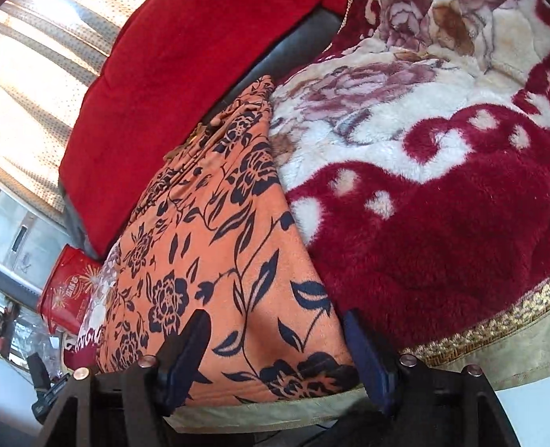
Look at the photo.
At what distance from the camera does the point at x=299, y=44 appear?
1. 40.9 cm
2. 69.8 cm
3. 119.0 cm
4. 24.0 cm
1.
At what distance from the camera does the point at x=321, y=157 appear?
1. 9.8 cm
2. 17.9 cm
2.
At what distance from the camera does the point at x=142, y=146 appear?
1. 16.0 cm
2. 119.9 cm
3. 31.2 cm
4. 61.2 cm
4.
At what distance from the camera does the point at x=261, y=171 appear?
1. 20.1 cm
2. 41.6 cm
1.
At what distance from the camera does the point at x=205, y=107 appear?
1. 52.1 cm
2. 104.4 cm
1.
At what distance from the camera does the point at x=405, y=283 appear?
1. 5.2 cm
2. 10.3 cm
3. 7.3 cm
2.
